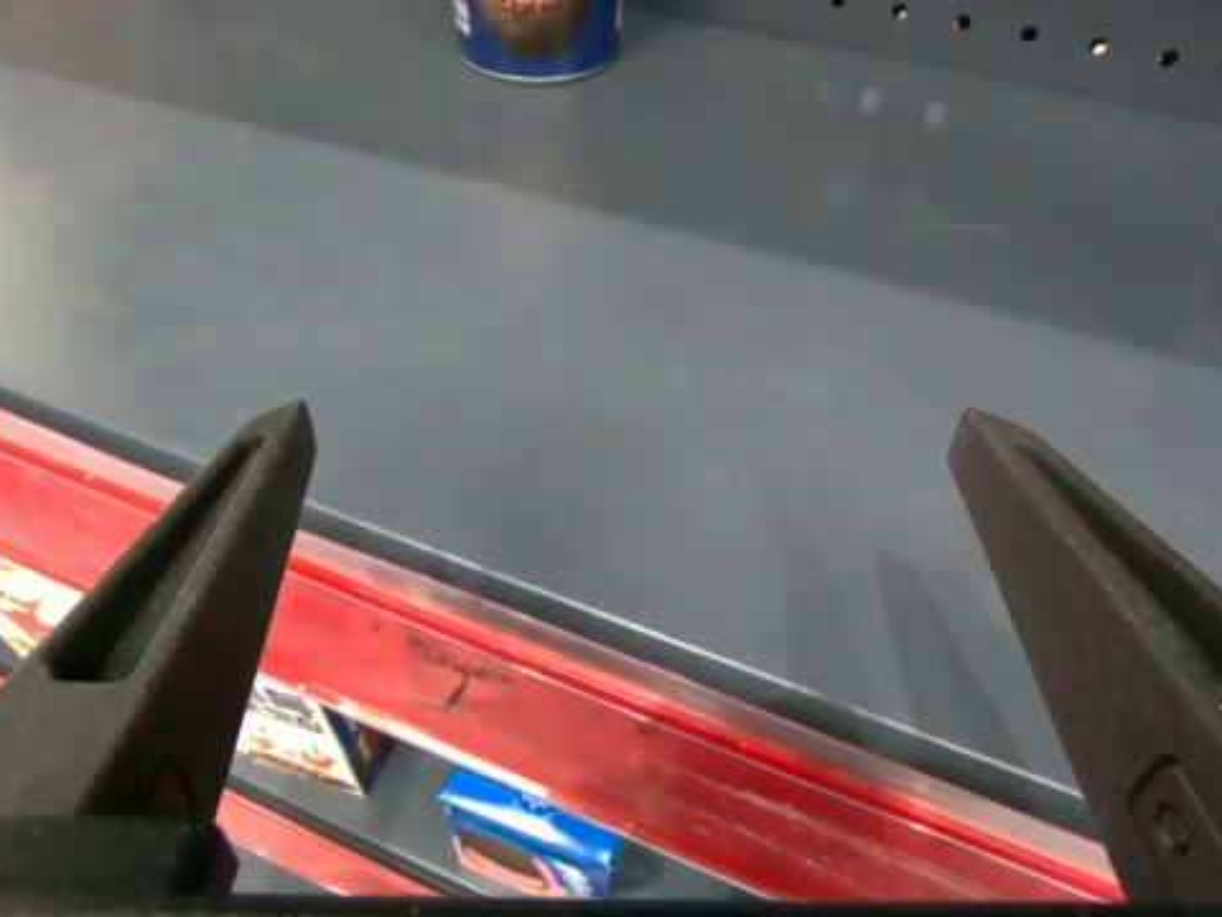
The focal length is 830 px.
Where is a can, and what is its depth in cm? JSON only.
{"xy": [535, 42], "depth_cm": 28.5}
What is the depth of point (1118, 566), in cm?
9.0
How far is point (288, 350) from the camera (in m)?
0.204
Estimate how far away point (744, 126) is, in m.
0.261
